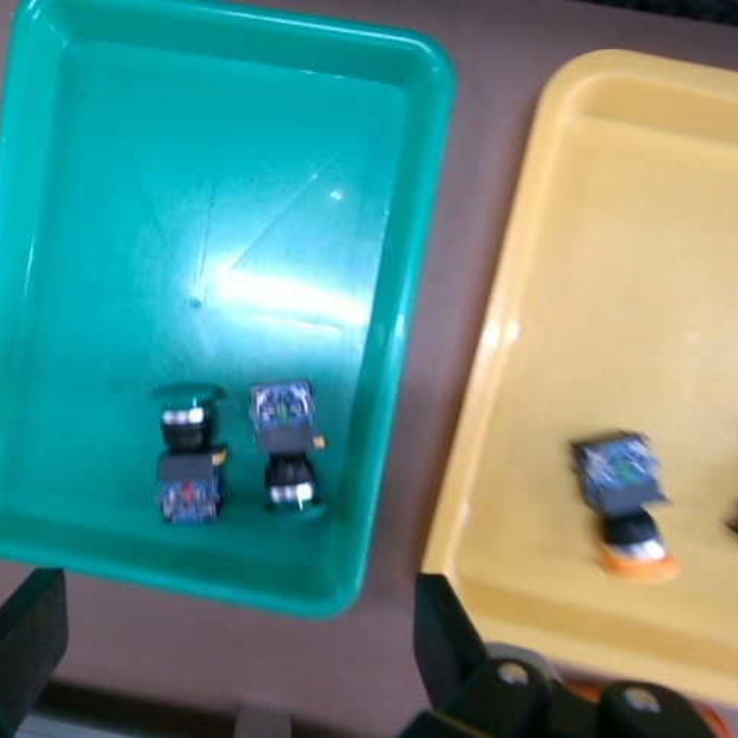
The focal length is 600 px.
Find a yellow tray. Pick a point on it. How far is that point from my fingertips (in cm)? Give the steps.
Where the fingertips would meet: at (246, 588), depth ~ 16.4 cm
Yellow tray: at (620, 277), depth ~ 34.5 cm
Ahead = object depth - fingertip depth = 34.5 - 16.4 = 18.1 cm
Right of the fingertips ~ 20.6 cm
Down from the fingertips ~ -11.5 cm
Distance = sqrt(ahead**2 + right**2 + down**2) = sqrt(18.1**2 + 20.6**2 + (-11.5)**2) = 29.7 cm
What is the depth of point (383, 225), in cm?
35.2
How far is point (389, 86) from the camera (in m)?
0.347
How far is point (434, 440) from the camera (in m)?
0.358
